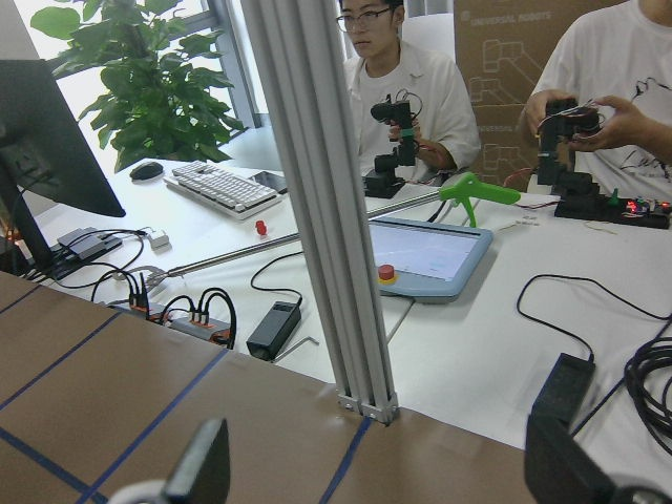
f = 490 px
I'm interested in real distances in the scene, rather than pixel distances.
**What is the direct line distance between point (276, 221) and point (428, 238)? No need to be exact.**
395 mm

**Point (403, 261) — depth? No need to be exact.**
883 mm

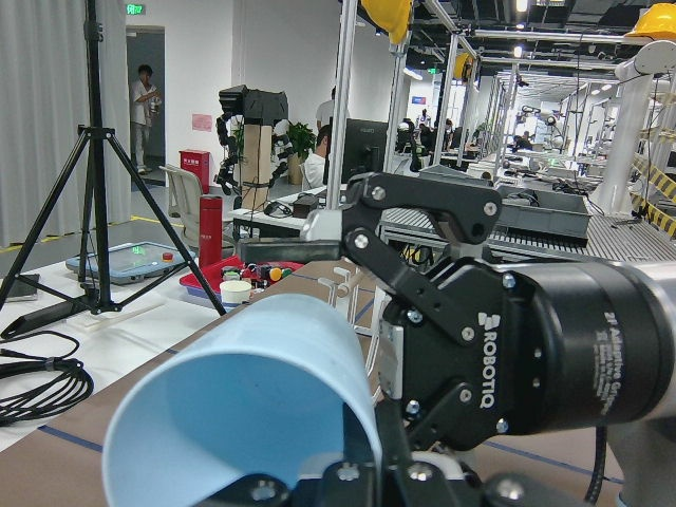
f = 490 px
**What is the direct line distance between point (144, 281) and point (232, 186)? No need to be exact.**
985 mm

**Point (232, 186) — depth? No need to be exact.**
2222 mm

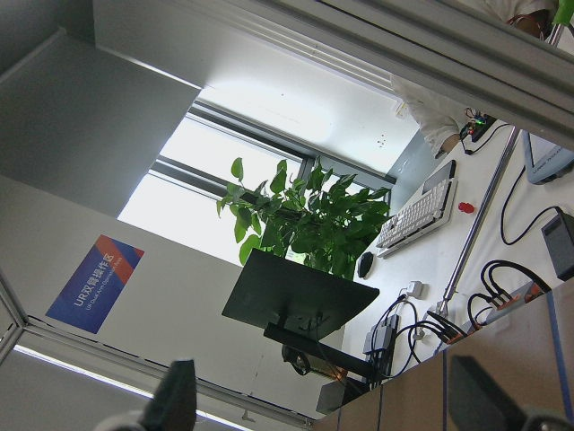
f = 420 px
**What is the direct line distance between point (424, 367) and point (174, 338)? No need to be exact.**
1945 mm

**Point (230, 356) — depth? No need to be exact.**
2460 mm

